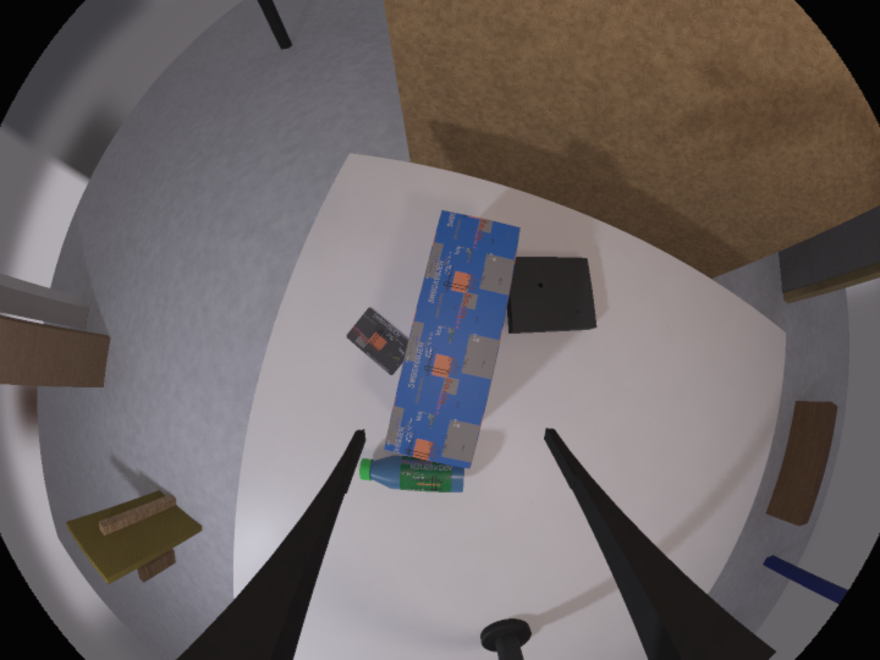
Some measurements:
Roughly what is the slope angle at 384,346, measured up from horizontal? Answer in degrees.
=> 0 deg.
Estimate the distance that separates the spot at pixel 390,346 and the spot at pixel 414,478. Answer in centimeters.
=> 17.6cm.
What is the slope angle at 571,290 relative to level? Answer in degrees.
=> 0 deg.
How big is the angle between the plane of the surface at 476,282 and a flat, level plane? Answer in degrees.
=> 0 deg.
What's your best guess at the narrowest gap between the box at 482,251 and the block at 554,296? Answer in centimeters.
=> 0.5cm.
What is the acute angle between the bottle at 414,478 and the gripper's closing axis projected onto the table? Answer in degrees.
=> 2 deg.
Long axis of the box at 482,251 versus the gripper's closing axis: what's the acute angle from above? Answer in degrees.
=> 77 deg.
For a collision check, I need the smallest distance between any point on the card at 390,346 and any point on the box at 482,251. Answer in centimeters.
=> 0.6cm.
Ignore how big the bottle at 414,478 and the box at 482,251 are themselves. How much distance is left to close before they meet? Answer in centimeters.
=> 2.3cm.
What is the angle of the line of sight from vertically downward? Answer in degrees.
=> 7 deg.
